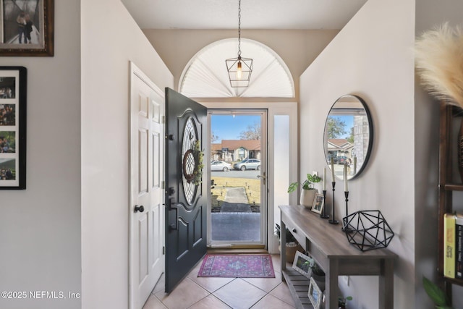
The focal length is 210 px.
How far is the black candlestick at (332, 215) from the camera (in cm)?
172.9
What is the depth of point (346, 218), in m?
1.56
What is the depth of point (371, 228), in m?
1.33
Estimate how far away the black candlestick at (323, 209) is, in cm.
189.6
